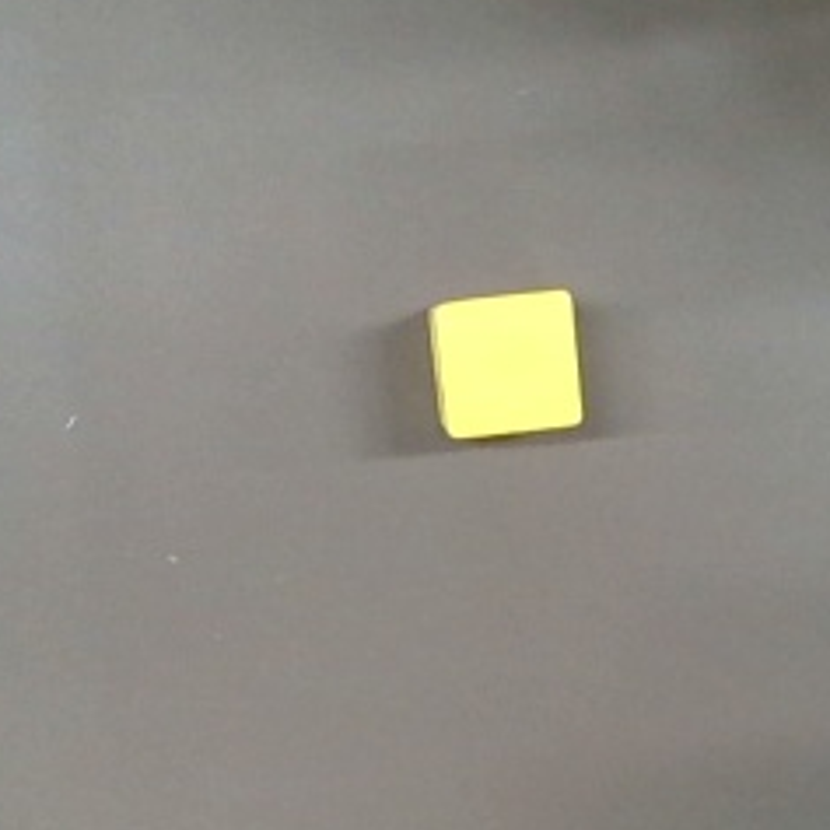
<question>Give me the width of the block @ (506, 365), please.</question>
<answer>5.4 centimeters.</answer>
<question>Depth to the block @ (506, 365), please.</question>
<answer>49.0 centimeters.</answer>
